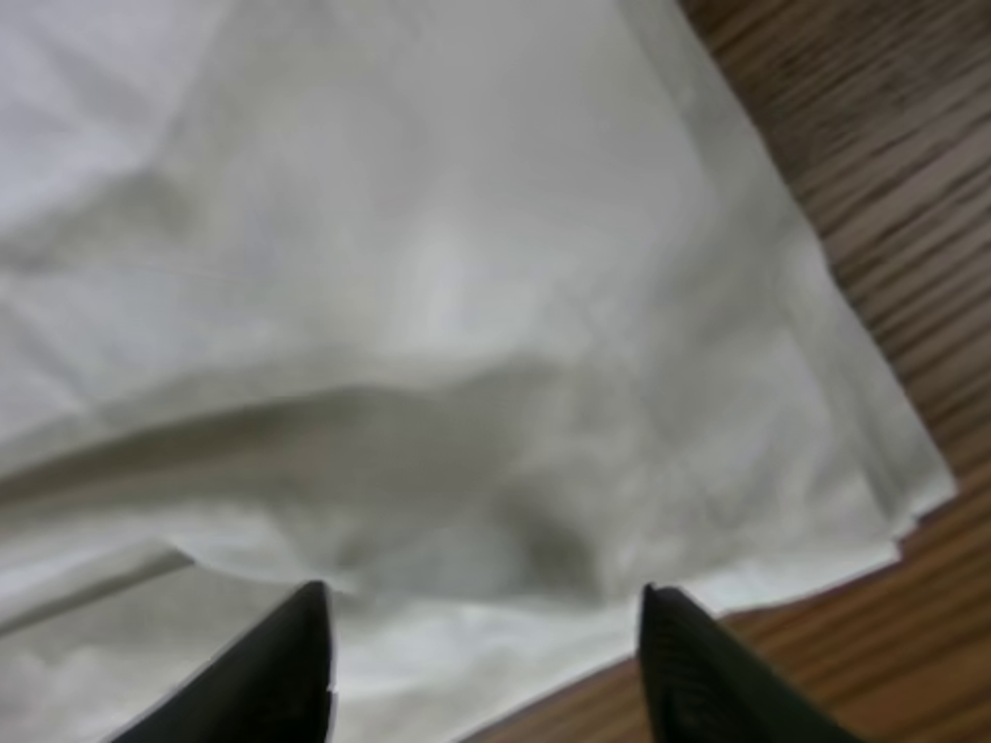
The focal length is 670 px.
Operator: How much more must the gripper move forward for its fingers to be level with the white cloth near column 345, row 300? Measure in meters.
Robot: 0.032 meters.
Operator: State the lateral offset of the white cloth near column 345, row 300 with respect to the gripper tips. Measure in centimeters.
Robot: 2.5 centimeters to the left.
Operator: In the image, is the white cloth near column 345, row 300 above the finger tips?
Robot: Yes.
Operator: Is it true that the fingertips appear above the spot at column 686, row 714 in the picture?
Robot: Yes.
